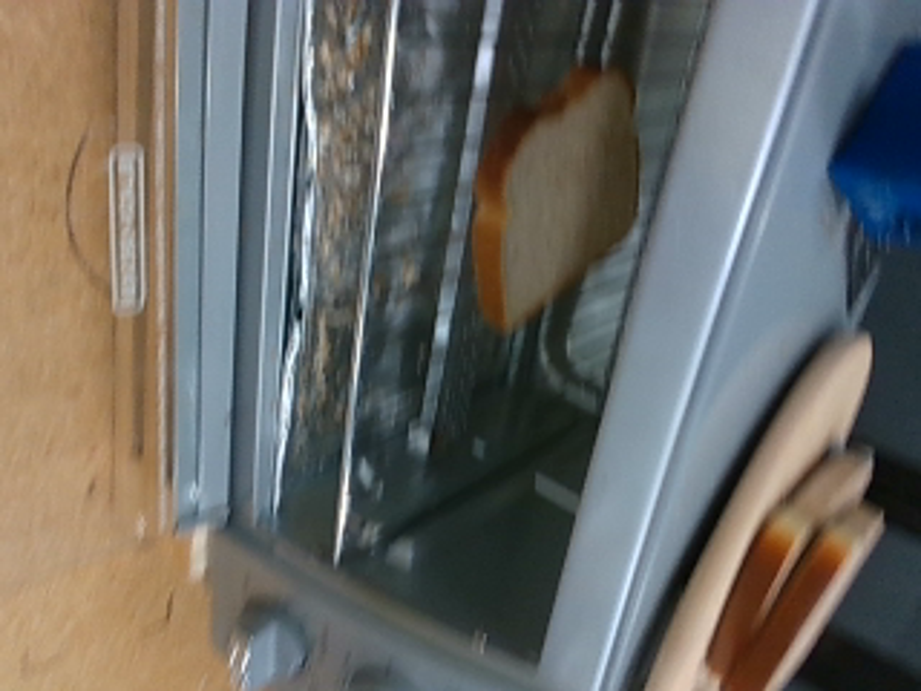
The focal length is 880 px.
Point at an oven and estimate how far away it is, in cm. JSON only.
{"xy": [438, 502], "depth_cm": 41.9}
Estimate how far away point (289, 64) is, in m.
0.298
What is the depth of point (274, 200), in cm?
31.8
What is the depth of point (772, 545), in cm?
31.8
